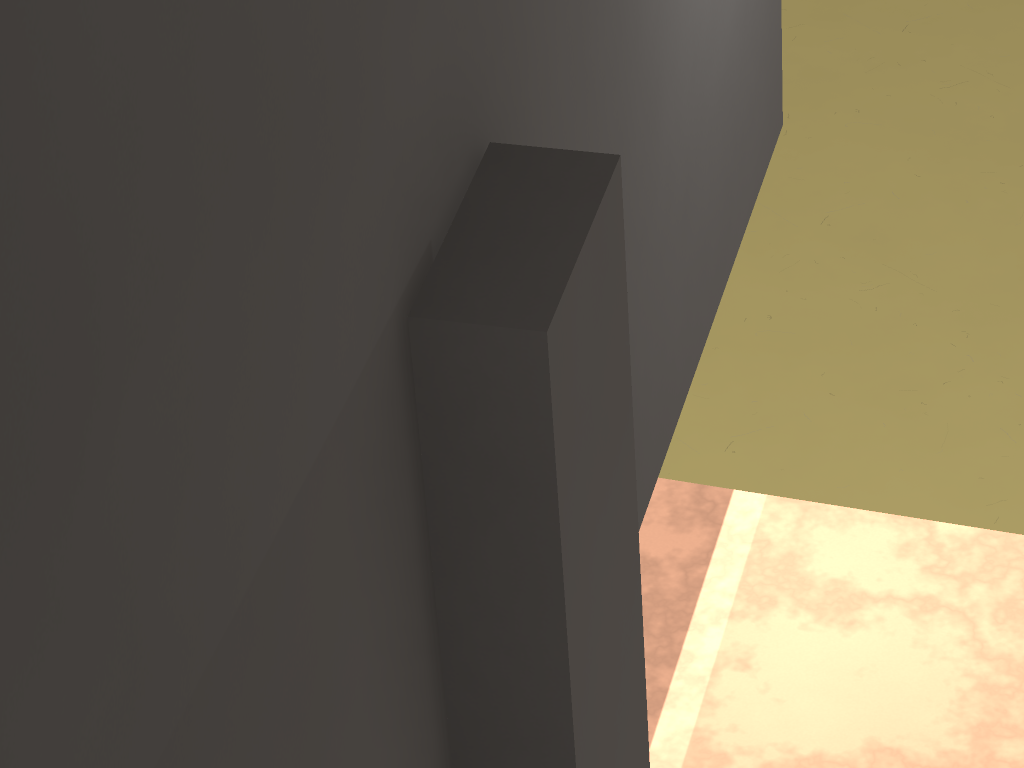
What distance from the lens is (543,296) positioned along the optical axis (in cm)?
58.4

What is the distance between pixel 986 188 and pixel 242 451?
6.311ft

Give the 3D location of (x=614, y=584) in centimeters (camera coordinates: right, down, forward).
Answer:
(2.0, 3.9, 65.5)

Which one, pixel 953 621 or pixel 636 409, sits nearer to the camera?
pixel 636 409

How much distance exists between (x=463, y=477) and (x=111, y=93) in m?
0.179

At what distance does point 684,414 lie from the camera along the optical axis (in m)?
2.203

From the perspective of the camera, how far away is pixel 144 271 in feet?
1.496

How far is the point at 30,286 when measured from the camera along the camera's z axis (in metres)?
0.417

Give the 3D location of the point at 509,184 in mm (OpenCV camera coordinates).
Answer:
(0, -36, 612)

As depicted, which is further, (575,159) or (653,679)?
(653,679)

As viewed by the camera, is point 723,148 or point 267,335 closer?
point 267,335

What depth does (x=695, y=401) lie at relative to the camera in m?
2.213

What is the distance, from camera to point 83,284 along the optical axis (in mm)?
435

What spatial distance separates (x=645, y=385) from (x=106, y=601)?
0.353 meters

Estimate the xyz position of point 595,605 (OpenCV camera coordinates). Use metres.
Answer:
(0.016, 0.042, 0.640)

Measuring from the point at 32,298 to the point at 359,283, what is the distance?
0.467 feet

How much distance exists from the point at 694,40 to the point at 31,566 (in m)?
0.408

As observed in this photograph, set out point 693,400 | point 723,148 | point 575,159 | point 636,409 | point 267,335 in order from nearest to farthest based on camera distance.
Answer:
1. point 267,335
2. point 575,159
3. point 636,409
4. point 723,148
5. point 693,400

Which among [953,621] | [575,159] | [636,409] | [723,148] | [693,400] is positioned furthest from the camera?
[693,400]

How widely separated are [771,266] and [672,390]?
1506 mm

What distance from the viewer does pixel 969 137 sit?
7.999ft

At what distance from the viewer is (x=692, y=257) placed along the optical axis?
836 mm

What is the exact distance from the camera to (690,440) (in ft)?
7.155
